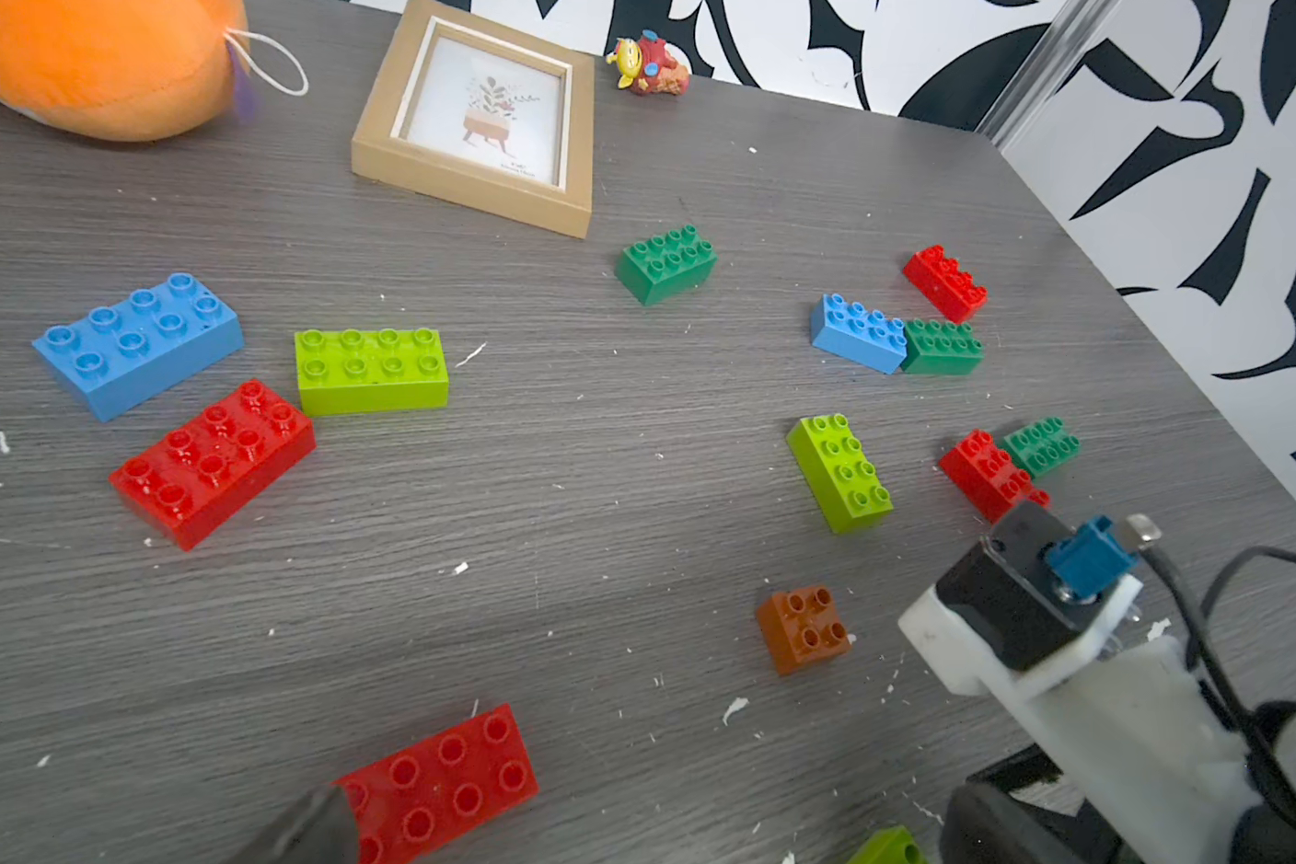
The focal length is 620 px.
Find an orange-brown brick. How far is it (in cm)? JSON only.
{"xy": [802, 628], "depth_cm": 28.4}
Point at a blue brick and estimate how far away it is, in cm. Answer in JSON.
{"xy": [139, 345], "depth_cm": 25.1}
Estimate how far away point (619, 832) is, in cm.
23.5
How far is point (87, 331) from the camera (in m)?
0.25
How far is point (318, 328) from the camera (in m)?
0.31
